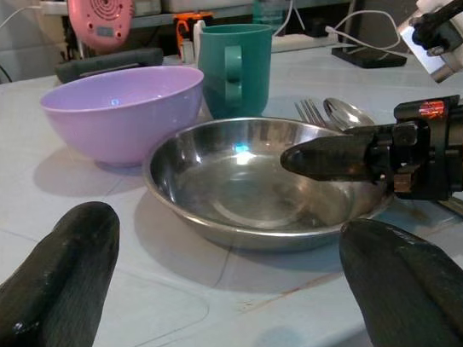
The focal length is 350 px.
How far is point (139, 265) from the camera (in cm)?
20.3
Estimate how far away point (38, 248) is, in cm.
7.2
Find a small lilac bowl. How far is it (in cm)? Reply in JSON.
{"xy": [111, 115], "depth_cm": 25.0}
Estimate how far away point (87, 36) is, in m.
0.649
